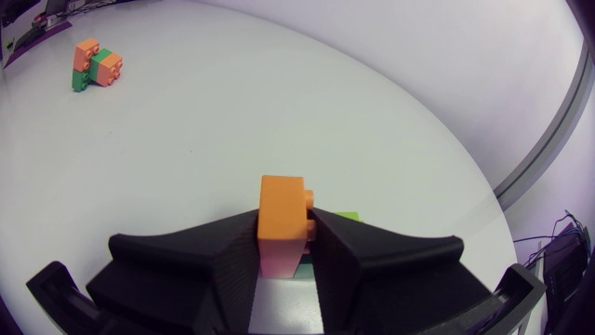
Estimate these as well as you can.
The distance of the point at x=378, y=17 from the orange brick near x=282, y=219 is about 616 millimeters.
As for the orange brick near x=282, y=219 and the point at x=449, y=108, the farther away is the point at x=449, y=108.
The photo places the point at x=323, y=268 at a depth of 78 millimeters.
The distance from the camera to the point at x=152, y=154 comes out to 150 millimeters.
